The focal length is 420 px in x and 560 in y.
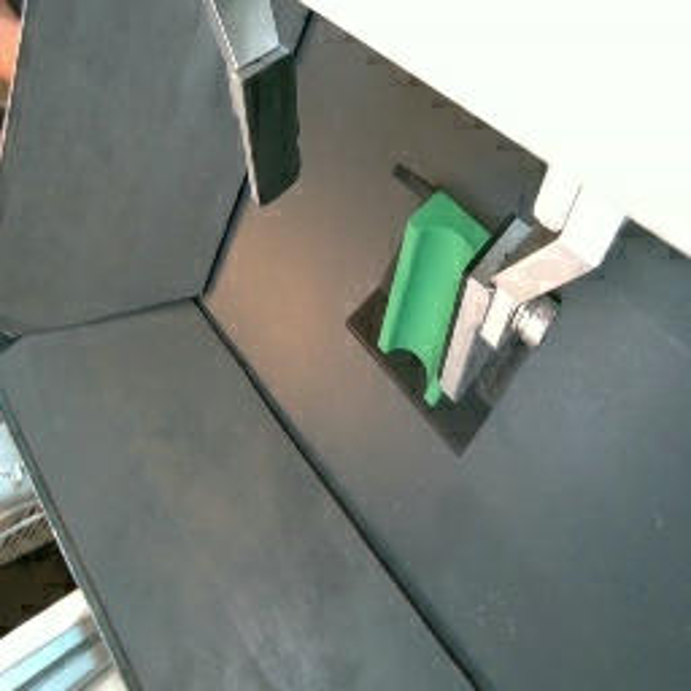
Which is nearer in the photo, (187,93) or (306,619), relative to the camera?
(306,619)

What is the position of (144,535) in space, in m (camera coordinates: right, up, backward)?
(-0.179, -0.132, -0.387)

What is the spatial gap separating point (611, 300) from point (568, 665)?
207mm

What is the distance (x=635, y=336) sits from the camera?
27.9 centimetres

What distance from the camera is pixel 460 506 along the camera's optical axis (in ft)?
1.14

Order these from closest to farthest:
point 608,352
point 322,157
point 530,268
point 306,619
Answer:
point 530,268 < point 608,352 < point 306,619 < point 322,157

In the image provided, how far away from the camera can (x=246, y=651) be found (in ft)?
1.16

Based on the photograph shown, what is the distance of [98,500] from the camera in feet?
1.31

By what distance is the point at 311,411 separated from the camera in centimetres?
41.6

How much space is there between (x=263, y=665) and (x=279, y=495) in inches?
4.21

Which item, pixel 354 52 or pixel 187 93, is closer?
pixel 354 52

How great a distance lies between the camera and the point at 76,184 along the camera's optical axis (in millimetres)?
413

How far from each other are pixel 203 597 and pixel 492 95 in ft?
1.25

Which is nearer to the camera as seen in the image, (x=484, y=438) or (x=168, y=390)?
(x=484, y=438)

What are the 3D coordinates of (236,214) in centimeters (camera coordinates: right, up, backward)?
(-10.8, 10.4, -44.7)

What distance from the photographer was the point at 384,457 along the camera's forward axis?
38.0cm

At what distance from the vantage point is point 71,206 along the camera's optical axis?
421 mm

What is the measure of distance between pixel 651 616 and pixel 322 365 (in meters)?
0.29

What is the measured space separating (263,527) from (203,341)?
0.554 feet

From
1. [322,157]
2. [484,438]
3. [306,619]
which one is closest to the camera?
[484,438]

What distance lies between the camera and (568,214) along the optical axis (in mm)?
93

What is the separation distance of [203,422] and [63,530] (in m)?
0.15

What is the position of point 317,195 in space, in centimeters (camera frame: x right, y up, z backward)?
(-1.9, 10.5, -39.4)
